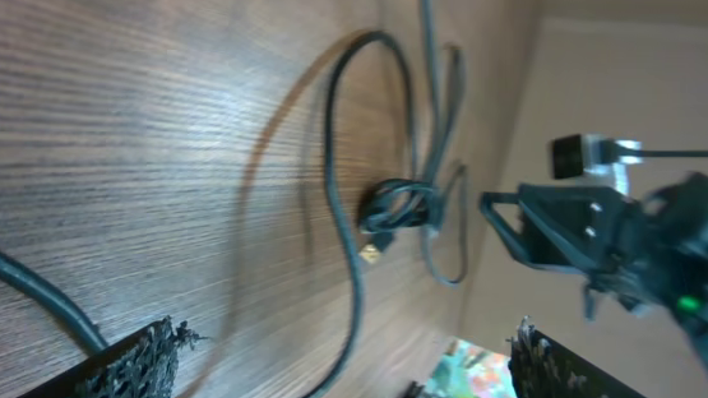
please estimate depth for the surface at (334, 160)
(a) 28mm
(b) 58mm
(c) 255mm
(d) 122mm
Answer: c
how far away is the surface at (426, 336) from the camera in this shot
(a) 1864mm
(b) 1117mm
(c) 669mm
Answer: c
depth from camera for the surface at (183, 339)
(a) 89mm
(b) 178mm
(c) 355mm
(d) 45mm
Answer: b
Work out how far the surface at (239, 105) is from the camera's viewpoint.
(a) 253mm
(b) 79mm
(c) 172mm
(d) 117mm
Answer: c
